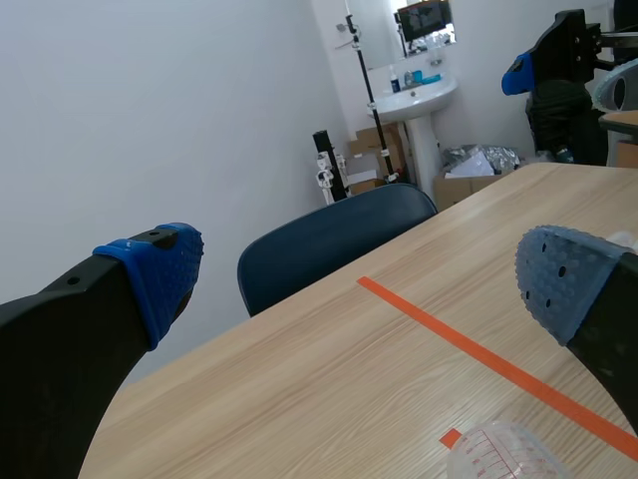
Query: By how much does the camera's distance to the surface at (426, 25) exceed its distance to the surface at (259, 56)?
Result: 0.58 metres farther.
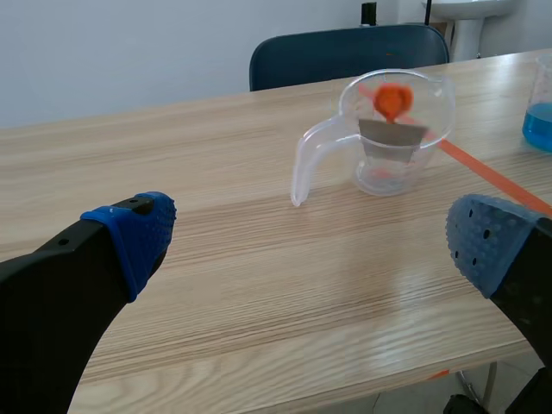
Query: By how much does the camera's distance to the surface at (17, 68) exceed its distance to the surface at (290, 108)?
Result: 0.25 metres farther.
